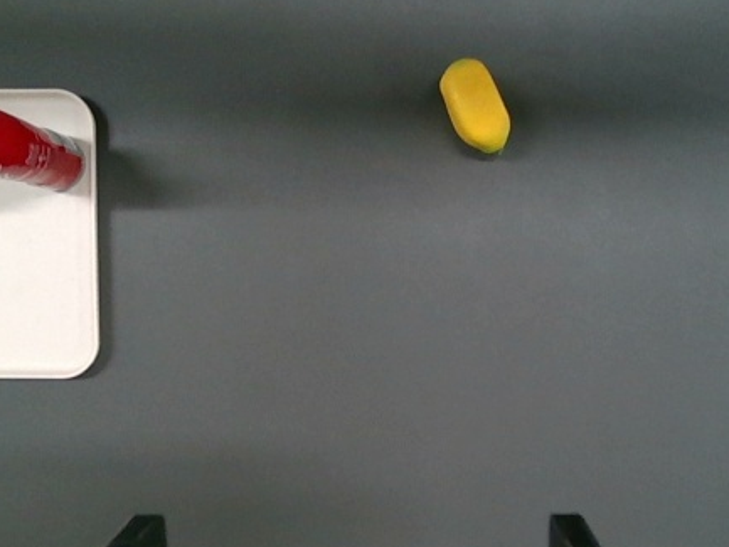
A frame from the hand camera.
Prompt: What's the distance to the point at (632, 525) from the camera position? Answer in cm. A rough figure will do. Just the number.
Response: 60

Prompt: The point at (699, 468) is how far from the camera? Answer in cm. A rough figure will do. Just the number.
Response: 60

Prompt: camera to the point at (187, 409) distance pls
Answer in cm. A rough figure will do. Just the number.
Response: 62

Prompt: Estimate the distance between the camera and the point at (460, 391). Answer in cm. A rough figure will do. Just the number.
Response: 61

Prompt: What is the distance between the camera and the point at (601, 475)? Answer in cm. A rough figure will do. Just the number.
Response: 60

Prompt: Depth estimate for the point at (581, 381), please. Answer in cm. A rough figure will do. Just the number.
Response: 60

